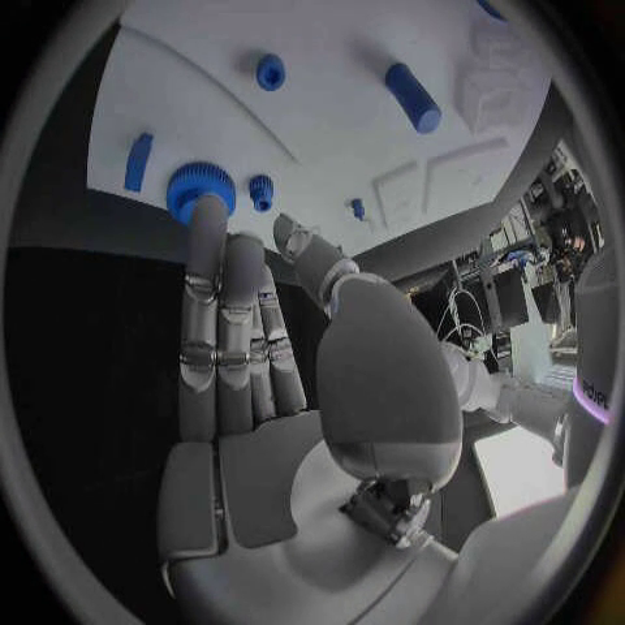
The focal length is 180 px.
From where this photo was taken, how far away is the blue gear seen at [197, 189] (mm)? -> About 107 millimetres
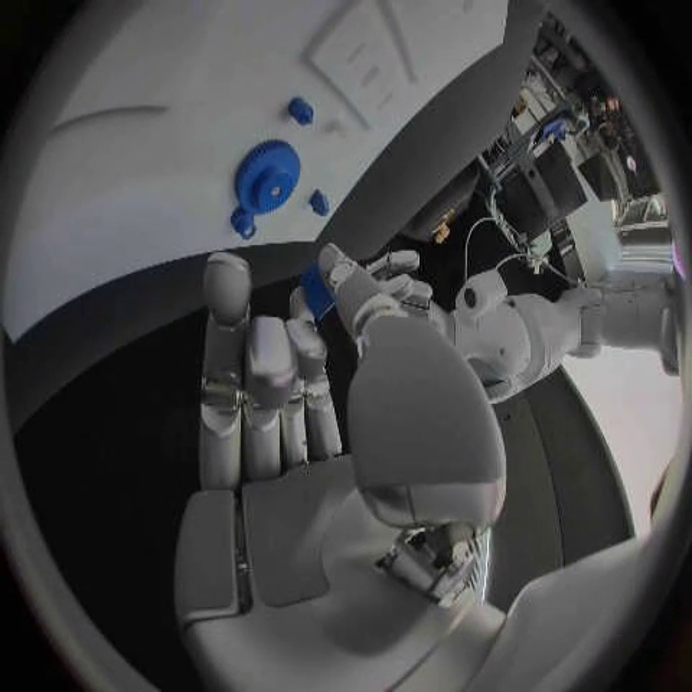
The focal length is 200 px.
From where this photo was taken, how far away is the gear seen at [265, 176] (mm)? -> About 124 millimetres
